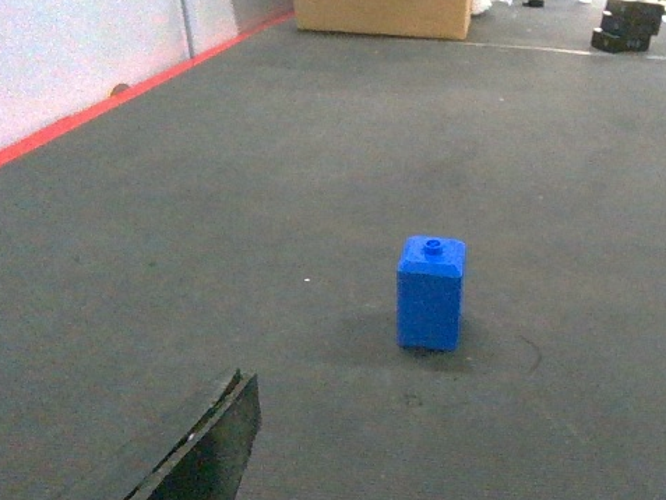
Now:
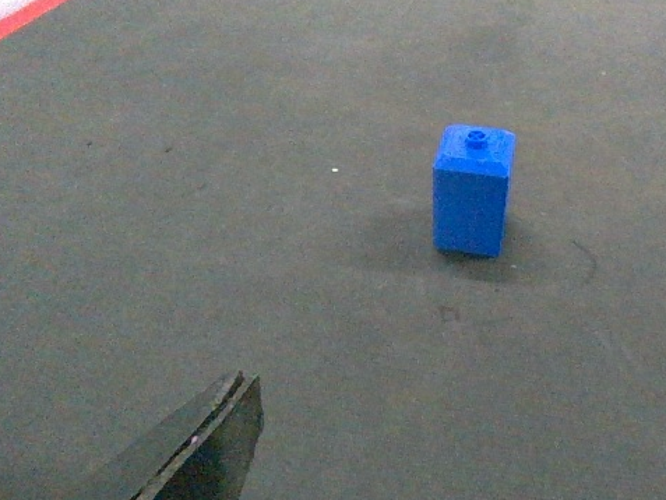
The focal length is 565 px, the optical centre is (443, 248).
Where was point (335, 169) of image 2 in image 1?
[307, 279]
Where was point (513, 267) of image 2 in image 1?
[468, 359]
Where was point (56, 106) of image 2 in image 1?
[44, 228]
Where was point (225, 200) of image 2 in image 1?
[205, 307]
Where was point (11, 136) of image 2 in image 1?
[0, 254]
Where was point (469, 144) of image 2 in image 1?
[427, 251]
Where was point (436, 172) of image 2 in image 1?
[399, 274]
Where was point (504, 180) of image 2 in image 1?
[459, 281]
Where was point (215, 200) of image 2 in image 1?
[196, 307]
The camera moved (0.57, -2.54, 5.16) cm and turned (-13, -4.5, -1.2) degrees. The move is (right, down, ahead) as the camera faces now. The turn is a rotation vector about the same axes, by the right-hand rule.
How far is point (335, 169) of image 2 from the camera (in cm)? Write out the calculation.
In image 1: (307, 279)
Lens distortion: small
With the camera's turn undone = (307, 279) rotated by (13, 4.5, 1.2) degrees = (353, 148)
Shift in y = 148 − 169 = -21 px
Pixels from centre = 148 − 248 = -100 px
Depth = (focal length × move down − pixels from centre × move ahead) ÷ shift = (565 × (-2.54) − (-100) × 5.16) ÷ (-21) = (-1435.1 − (-516)) ÷ (-21) = -919.1 ÷ (-21) = 43.8 cm
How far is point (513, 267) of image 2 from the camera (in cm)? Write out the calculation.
In image 1: (468, 359)
Lens distortion: small
With the camera's turn undone = (468, 359) rotated by (13, 4.5, 1.2) degrees = (511, 231)
Shift in y = 231 − 267 = -36 px
Pixels from centre = 231 − 248 = -17 px
Depth = (focal length × move down − pixels from centre × move ahead) ÷ shift = (565 × (-2.54) − (-17) × 5.16) ÷ (-36) = (-1435.1 − (-87.72)) ÷ (-36) = -1347.38 ÷ (-36) = 37.4 cm
